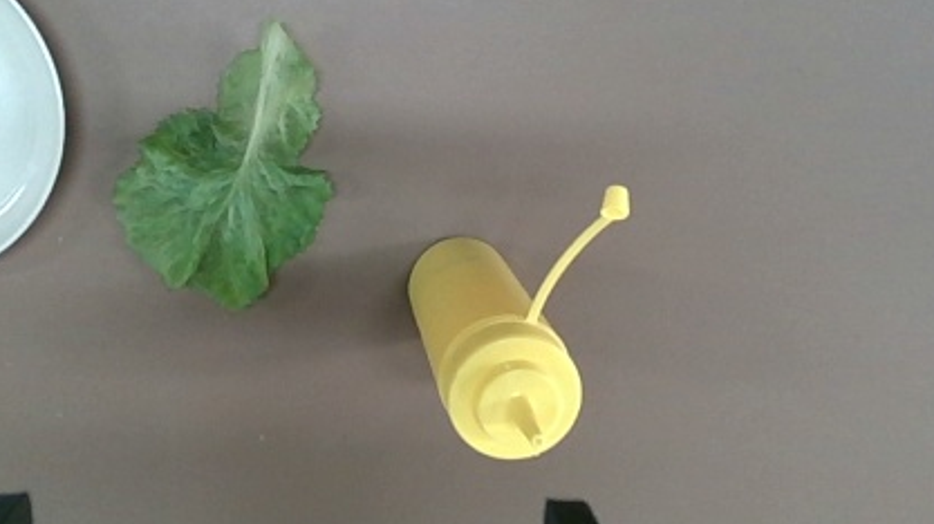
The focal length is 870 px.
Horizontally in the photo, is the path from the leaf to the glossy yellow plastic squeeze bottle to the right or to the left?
Right.

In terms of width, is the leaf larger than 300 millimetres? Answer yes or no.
No.

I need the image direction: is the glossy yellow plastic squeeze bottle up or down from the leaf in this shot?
Down.

